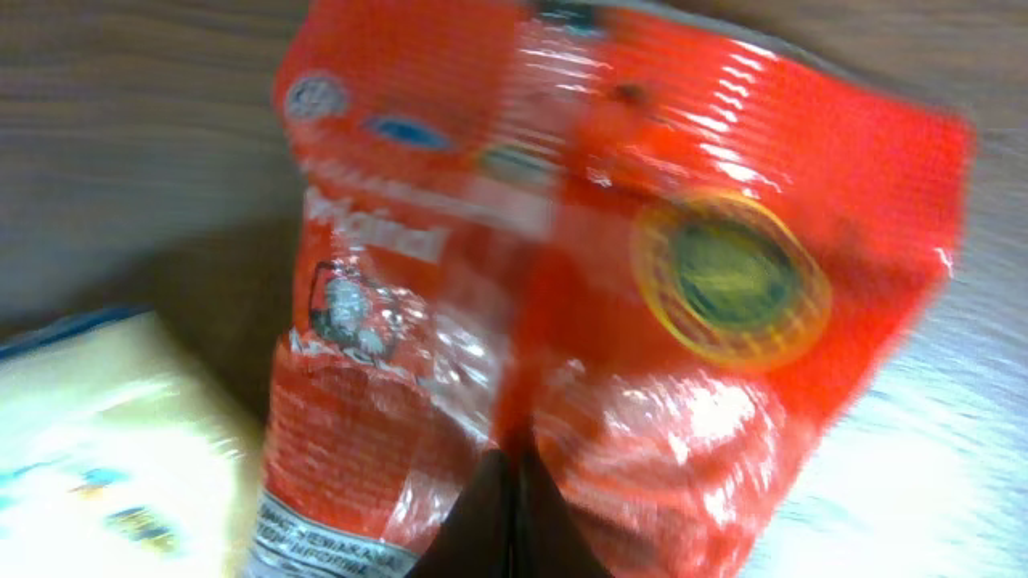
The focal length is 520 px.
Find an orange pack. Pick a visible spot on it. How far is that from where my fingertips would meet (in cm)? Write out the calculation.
Where the fingertips would meet: at (508, 478), depth ≈ 9.5 cm
Orange pack: at (633, 214), depth ≈ 10.8 cm
Ahead = object depth - fingertip depth = 10.8 - 9.5 = 1.3 cm
Right of the fingertips ≈ 2.6 cm
Down from the fingertips ≈ -5.0 cm
Total distance = √(ahead² + right² + down²) = √(1.3² + 2.6² + (-5.0)²) = 5.8 cm
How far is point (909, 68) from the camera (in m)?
0.085
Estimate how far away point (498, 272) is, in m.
0.111
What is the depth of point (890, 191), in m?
0.097
